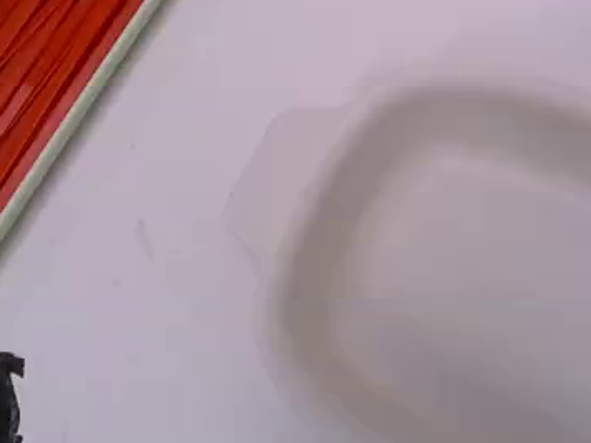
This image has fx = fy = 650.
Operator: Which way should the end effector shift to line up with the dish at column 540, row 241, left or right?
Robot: right
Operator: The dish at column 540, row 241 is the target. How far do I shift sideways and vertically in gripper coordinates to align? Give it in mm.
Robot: right 82 millimetres, down 72 millimetres
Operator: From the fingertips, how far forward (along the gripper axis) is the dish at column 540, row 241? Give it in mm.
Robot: ~144 millimetres
